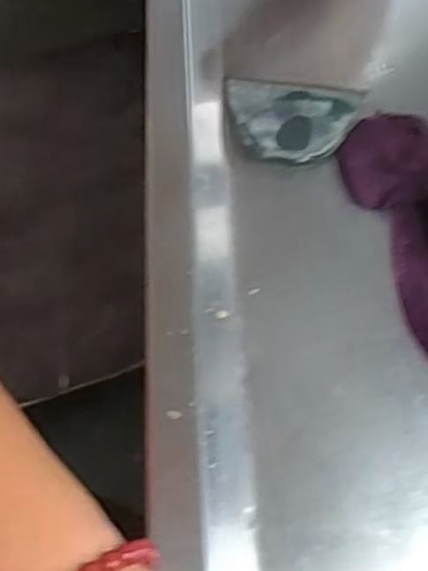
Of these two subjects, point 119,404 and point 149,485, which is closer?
point 149,485

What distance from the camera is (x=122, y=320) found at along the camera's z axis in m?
1.001

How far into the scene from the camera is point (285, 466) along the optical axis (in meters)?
0.324

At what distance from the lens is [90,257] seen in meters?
1.048

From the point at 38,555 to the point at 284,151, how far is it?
0.227m

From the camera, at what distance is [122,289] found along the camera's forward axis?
102.2 centimetres

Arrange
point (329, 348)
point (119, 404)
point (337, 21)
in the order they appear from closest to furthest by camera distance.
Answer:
point (329, 348)
point (337, 21)
point (119, 404)

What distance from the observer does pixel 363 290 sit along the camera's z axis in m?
0.360

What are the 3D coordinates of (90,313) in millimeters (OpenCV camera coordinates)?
(-167, 36, 1014)

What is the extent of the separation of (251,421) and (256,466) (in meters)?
0.020

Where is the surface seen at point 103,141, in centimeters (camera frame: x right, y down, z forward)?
(-17.2, -22.8, 111.9)

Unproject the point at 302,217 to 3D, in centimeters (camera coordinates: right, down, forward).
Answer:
(4.8, -3.7, 38.0)

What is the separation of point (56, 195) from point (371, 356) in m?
0.831

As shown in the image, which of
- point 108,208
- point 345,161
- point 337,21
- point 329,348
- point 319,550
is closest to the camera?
point 319,550

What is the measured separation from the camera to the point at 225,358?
0.344m

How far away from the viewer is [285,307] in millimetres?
358

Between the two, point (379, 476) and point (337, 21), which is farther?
point (337, 21)

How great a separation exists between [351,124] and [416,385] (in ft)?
0.506

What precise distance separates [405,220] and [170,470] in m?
0.170

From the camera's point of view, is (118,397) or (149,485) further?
(118,397)

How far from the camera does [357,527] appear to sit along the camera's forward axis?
0.309 meters

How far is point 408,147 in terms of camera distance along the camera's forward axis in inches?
14.77

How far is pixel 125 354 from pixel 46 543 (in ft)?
2.351
